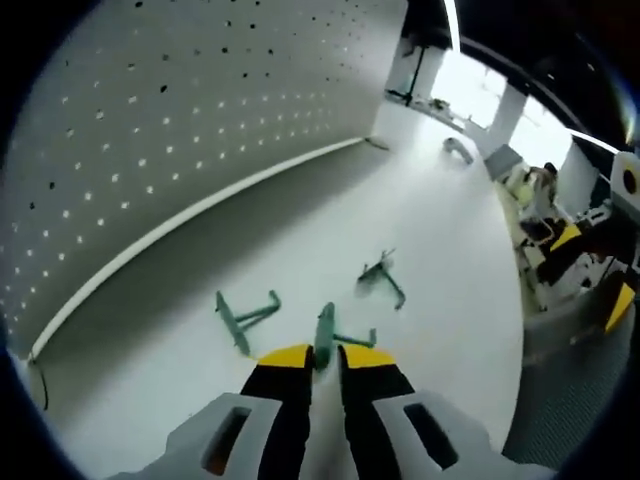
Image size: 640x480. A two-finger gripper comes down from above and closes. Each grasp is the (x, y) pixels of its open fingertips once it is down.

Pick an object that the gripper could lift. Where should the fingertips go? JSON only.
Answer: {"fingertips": [[212, 333], [251, 315]]}

